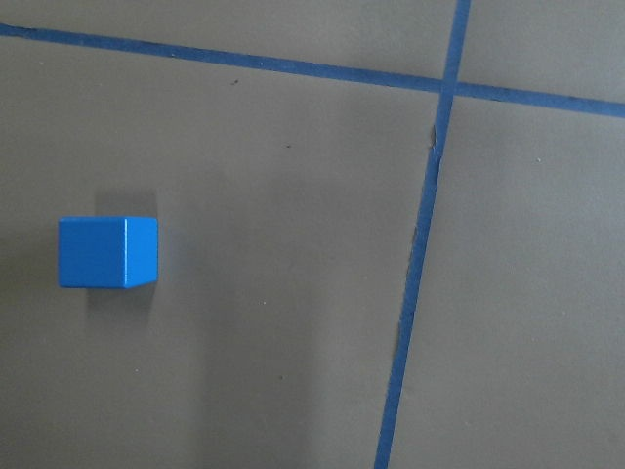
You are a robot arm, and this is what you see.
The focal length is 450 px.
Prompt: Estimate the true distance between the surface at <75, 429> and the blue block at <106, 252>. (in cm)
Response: 16.5 centimetres

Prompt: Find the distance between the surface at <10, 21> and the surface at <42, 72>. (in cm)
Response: 5.2 centimetres

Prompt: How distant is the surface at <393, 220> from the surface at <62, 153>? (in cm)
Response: 26.9 centimetres

